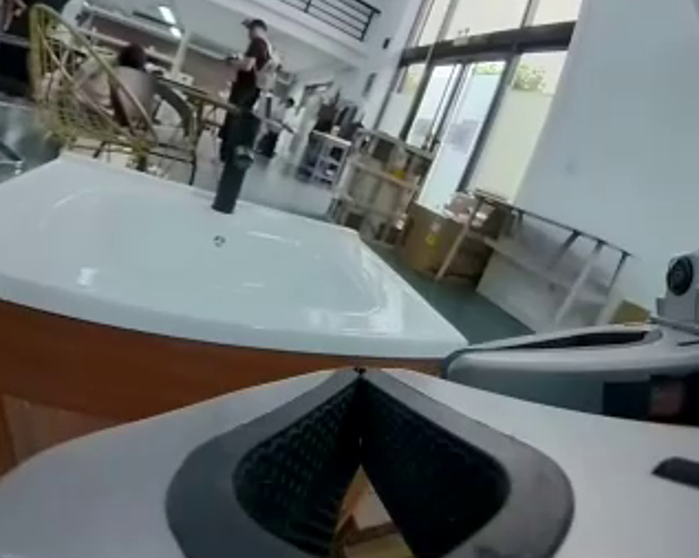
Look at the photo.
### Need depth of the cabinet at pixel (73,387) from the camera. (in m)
Around 0.3m.

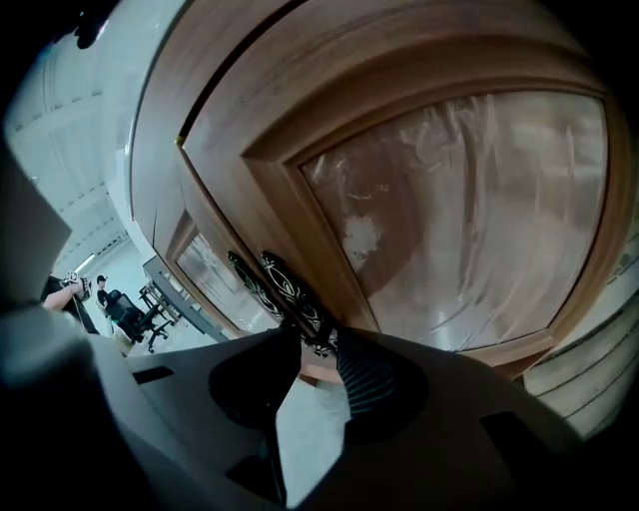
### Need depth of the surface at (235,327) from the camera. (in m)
Around 0.3m.

